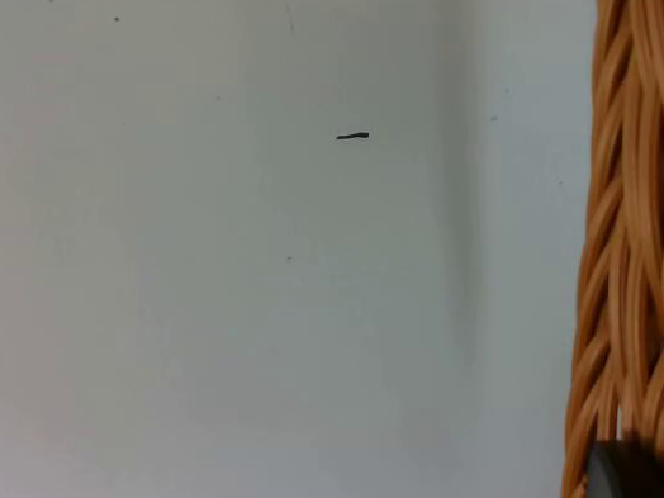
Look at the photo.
**What's the depth to the white bench @ (270, 279) in centimeters?**
That's 31.9 cm.

**Please tell me whether the spot at (170, 31) or the spot at (487, 61) is farther from the camera.**
The spot at (487, 61), it's more distant.

**Need depth of the spot at (417, 413) from the camera. (in centimeters)**
Somewhere near 35.0 cm.

**the depth at the spot at (89, 397) in centimeters?**
Its depth is about 29.9 cm.

**From the camera, how far is the spot at (376, 180) in centimeters?**
33.1 cm.

